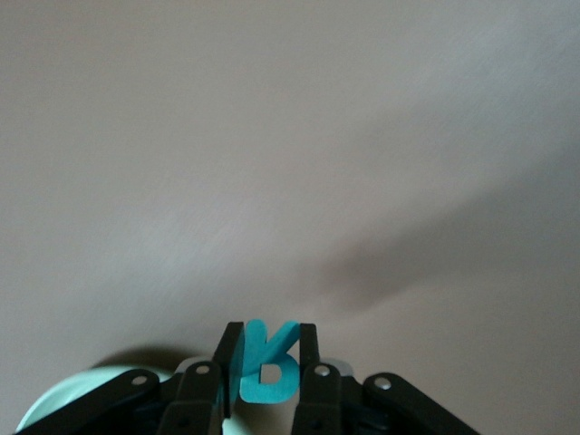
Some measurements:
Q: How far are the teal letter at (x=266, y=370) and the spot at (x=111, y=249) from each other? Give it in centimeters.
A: 15.8 cm.
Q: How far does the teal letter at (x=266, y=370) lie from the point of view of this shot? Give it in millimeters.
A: 155 mm.
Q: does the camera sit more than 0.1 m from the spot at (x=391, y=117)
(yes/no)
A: Yes.
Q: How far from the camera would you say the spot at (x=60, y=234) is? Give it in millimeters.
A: 256 mm.
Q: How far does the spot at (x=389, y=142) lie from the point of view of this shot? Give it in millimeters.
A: 213 mm.
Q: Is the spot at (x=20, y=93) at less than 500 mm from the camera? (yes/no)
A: Yes.
